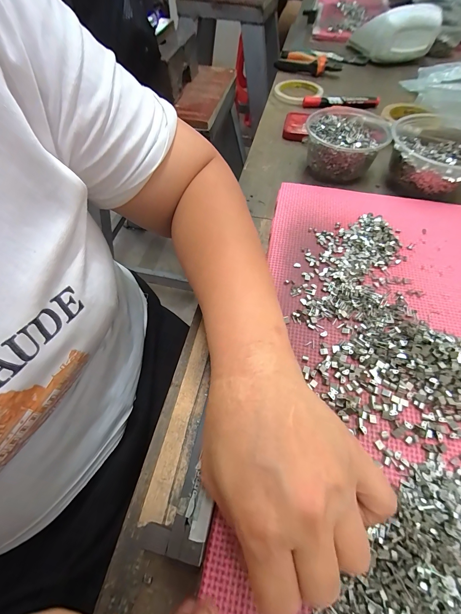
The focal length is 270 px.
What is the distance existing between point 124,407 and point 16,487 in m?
0.108

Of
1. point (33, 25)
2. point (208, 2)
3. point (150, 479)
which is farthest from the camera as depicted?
point (208, 2)

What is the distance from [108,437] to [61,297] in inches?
7.20

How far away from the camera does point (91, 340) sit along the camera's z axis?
0.747 ft

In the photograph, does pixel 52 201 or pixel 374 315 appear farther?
pixel 374 315

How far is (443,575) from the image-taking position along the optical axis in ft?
0.518

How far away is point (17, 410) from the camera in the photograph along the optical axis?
0.608 feet

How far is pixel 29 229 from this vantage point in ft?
0.563

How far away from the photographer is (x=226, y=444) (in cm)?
14.4

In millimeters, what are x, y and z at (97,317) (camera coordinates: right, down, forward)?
(-108, 8, 223)

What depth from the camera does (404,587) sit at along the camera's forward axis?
6.12 inches

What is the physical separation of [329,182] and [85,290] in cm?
36.5

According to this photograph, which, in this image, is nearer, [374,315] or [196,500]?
[196,500]

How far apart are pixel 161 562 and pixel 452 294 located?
0.344 m

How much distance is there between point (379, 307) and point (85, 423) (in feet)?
1.032

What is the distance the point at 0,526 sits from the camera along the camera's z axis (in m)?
0.249

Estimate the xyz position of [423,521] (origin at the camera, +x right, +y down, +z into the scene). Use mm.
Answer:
(122, 136, 173)

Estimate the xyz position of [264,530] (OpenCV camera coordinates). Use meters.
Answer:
(0.015, 0.099, 0.121)

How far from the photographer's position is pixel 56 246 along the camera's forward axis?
180 mm

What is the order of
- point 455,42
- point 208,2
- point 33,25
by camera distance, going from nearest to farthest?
point 33,25, point 455,42, point 208,2

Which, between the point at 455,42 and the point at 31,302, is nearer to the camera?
the point at 31,302

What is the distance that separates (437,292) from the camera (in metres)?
0.283

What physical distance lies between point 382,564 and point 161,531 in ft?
0.441
